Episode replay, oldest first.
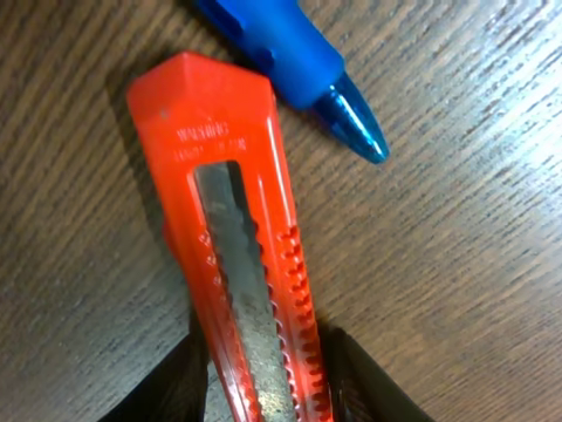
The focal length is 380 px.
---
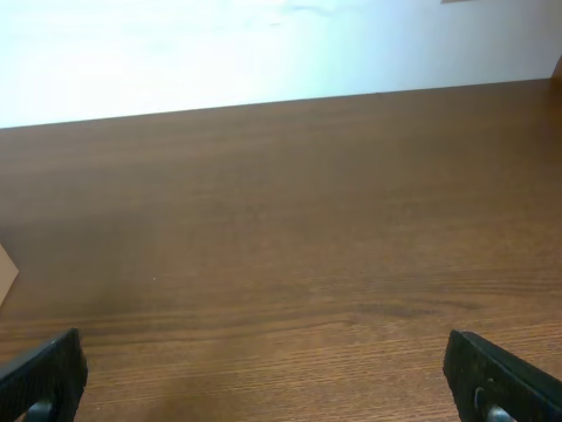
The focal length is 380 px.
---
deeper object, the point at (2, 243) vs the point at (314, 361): point at (2, 243)
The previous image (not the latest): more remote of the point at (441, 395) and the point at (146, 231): point at (441, 395)
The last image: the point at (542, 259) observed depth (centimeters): 32.5
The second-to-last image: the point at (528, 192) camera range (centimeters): 8.0
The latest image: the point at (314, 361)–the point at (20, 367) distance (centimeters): 21.4
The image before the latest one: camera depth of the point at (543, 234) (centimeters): 8.4
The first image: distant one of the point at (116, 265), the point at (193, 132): point at (116, 265)
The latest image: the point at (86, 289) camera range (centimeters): 31.3
